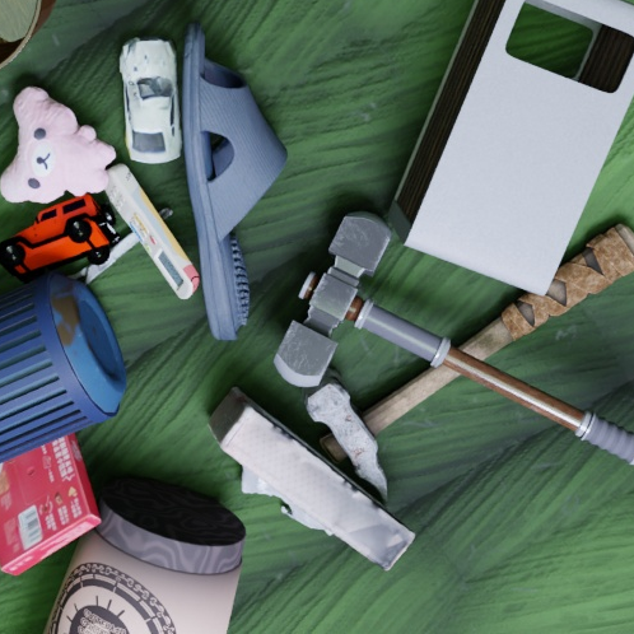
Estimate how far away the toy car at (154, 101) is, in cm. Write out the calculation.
Edges: (146, 38), (154, 164)
Real size across the line of sight: about 10.4 cm
Apparent size = sqrt((154 - 146)^2 + (164 - 38)^2) = 126 px
Focal length: about 1170 px
Distance from the camera = focal length * real size / apparent size = 1170 * 10.4 / 126 = 96.6 cm
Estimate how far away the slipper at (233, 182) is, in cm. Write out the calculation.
Edges: (201, 28), (223, 341)
Real size across the line of sight: about 25.4 cm
Apparent size = sqrt((223 - 201)^2 + (341 - 28)^2) = 314 px
Distance from the camera = focal length * real size / apparent size = 1170 * 25.4 / 314 = 94.6 cm
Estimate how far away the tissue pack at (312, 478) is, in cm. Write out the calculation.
Edges: (211, 416), (396, 563)
Real size across the line of sight: about 20.0 cm
Apparent size = sqrt((396 - 211)^2 + (563 - 416)^2) = 236 px
Distance from the camera = focal length * real size / apparent size = 1170 * 20.0 / 236 = 99.2 cm
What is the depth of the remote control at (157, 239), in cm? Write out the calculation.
Edges: (108, 168), (194, 293)
Real size across the line of sight: about 12.5 cm
Apparent size = sqrt((194 - 108)^2 + (293 - 168)^2) = 152 px
Distance from the camera = focal length * real size / apparent size = 1170 * 12.5 / 152 = 96.2 cm
